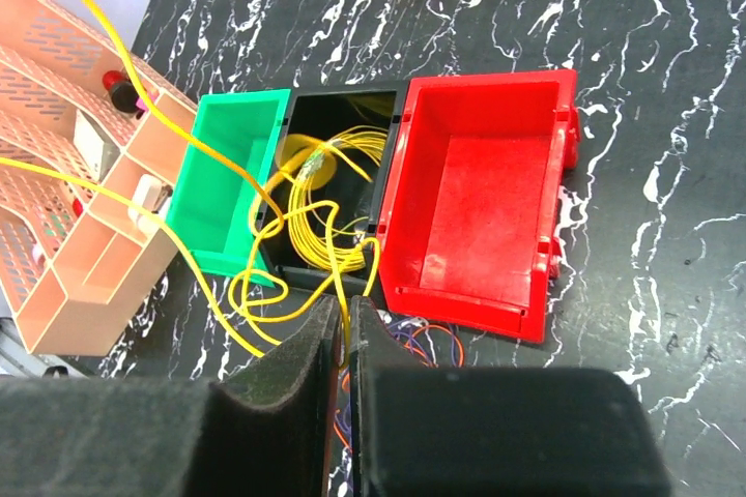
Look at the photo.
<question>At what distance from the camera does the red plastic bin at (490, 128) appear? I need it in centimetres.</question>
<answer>Looking through the camera, the red plastic bin at (490, 128) is about 37.6 centimetres away.</answer>
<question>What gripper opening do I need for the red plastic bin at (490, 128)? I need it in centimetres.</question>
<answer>A grasp on the red plastic bin at (490, 128) requires a jaw opening of about 11.9 centimetres.</answer>
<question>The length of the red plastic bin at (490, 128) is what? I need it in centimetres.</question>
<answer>Tip to tip, the red plastic bin at (490, 128) measures about 18.1 centimetres.</answer>
